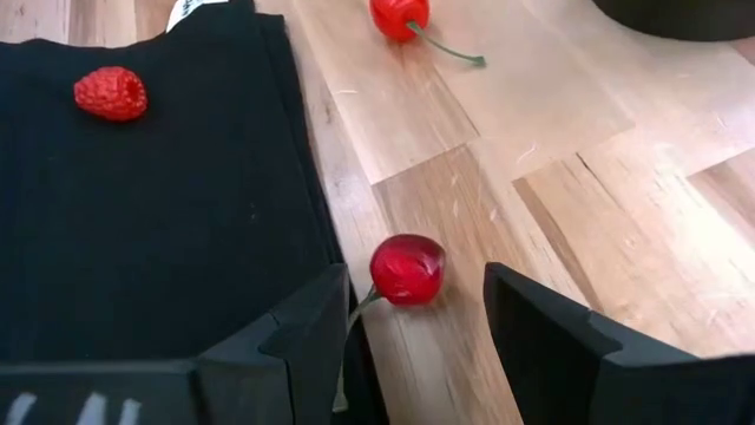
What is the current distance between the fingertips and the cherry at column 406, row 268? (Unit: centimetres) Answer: 0.6 centimetres.
